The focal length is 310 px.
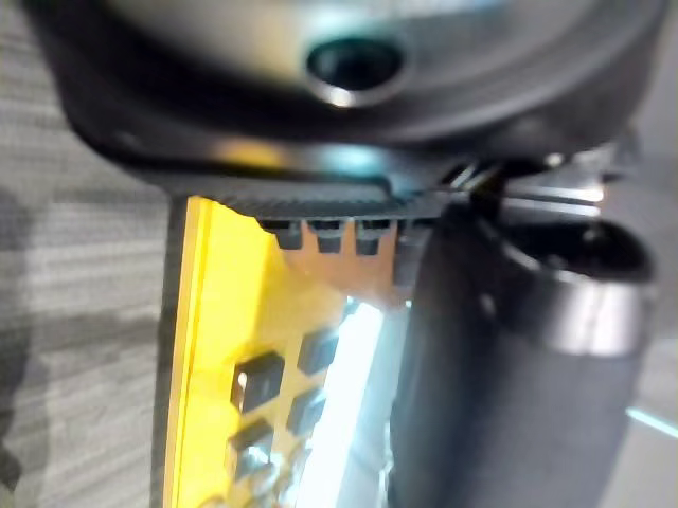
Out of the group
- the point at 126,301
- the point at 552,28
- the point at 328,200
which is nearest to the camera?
the point at 552,28

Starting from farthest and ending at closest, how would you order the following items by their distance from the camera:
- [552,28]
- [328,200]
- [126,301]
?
1. [126,301]
2. [328,200]
3. [552,28]

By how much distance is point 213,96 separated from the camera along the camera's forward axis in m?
0.041

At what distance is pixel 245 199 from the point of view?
61mm

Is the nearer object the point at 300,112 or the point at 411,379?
the point at 300,112

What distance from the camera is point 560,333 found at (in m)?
0.040

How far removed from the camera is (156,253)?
0.776 m

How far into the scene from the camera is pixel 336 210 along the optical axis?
0.257 feet

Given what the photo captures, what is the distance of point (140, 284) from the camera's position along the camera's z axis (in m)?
0.769

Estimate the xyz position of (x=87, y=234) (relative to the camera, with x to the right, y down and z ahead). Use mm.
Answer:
(-556, -81, 665)

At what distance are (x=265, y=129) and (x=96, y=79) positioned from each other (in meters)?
0.021

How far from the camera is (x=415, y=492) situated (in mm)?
62

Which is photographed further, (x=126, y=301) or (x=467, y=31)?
(x=126, y=301)

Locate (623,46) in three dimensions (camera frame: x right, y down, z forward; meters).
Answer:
(0.032, -0.027, 0.037)

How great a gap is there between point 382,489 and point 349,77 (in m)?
0.092

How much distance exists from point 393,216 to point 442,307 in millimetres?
35

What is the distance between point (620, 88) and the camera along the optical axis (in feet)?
0.133

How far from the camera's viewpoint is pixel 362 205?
0.069 meters

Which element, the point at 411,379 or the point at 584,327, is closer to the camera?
the point at 584,327

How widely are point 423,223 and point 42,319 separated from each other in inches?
33.80

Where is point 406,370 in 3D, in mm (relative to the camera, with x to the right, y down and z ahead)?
(11, 21, 66)
